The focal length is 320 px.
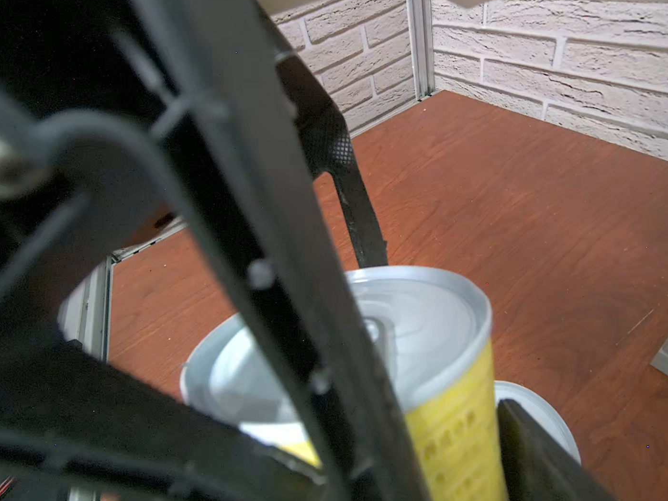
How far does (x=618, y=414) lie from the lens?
230 mm

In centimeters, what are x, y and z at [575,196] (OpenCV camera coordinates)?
(30.5, -6.4, 37.6)

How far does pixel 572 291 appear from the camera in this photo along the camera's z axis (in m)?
0.299

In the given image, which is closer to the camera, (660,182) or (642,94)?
(660,182)

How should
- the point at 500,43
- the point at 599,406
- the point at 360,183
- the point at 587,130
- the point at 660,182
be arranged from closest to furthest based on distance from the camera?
1. the point at 360,183
2. the point at 599,406
3. the point at 660,182
4. the point at 587,130
5. the point at 500,43

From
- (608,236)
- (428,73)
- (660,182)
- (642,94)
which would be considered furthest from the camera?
(428,73)

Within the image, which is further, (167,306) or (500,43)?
(500,43)

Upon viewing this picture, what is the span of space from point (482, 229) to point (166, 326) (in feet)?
1.350

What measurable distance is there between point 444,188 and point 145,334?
437 millimetres

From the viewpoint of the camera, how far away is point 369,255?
0.119 m

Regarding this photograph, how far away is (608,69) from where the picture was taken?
40.2 cm

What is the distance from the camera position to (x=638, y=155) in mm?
389

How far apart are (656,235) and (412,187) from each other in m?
0.288

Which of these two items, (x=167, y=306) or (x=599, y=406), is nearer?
(x=599, y=406)

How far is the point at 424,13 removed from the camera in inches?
24.82

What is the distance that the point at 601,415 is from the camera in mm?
232

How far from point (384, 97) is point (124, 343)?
0.639 metres

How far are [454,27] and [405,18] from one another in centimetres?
10.8

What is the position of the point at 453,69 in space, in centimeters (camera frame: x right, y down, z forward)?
(25.7, -36.2, 65.0)

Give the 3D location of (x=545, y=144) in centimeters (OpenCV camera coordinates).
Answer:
(32.3, -15.1, 45.6)

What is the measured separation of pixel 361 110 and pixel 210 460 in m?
0.737

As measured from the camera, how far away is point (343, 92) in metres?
0.665

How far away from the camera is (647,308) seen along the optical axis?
10.60 inches
